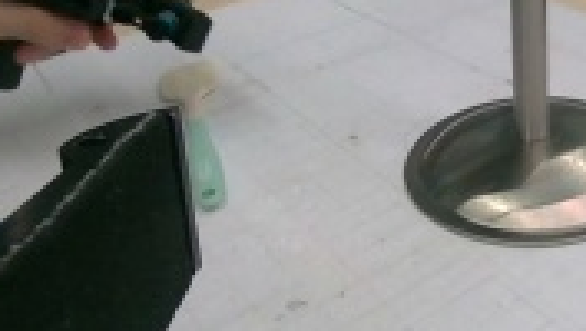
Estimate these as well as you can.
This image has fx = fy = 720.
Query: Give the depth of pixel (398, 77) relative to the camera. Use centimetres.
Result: Roughly 52.1 cm
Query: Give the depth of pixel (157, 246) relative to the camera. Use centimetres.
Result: Roughly 9.1 cm
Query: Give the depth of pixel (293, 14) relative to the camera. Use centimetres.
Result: Roughly 66.6 cm
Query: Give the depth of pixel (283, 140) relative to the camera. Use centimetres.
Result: Roughly 47.6 cm
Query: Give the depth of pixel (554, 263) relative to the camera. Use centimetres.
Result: Roughly 32.8 cm
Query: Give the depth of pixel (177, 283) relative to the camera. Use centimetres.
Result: Roughly 9.6 cm
